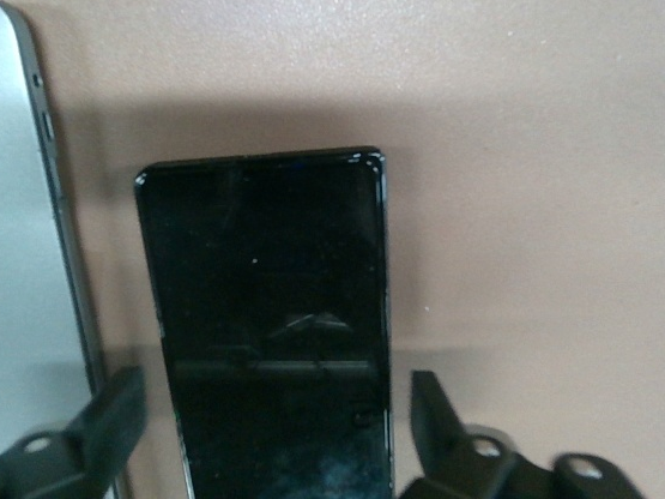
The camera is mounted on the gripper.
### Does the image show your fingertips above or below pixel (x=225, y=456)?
Above

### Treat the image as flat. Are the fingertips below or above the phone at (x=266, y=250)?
Below

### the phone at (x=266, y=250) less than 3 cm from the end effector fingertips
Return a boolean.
False

